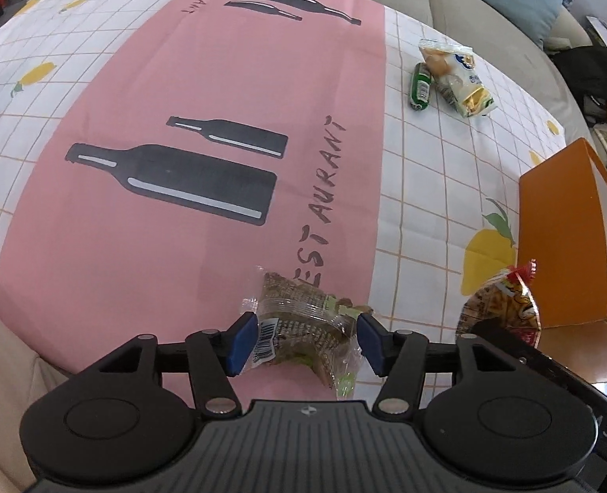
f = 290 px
Distance of the table at x=425, y=192 from the lens?
(A) 0.242 meters (B) 0.363 meters (C) 0.162 meters
(A)
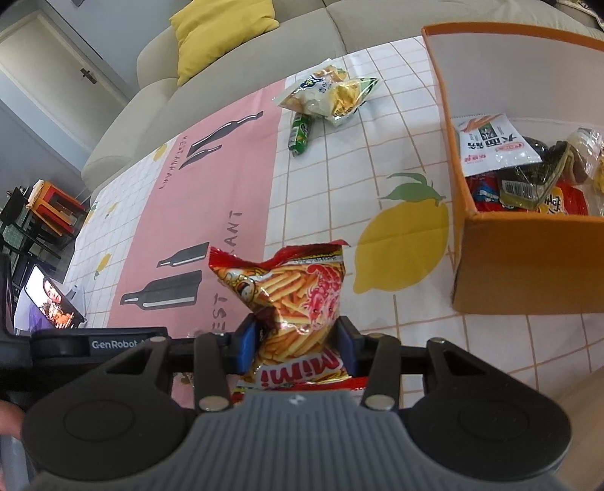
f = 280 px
Distance of the open orange cardboard box at x=525, y=257 from the lens?
(A) 0.091 meters (B) 0.045 meters
(A)
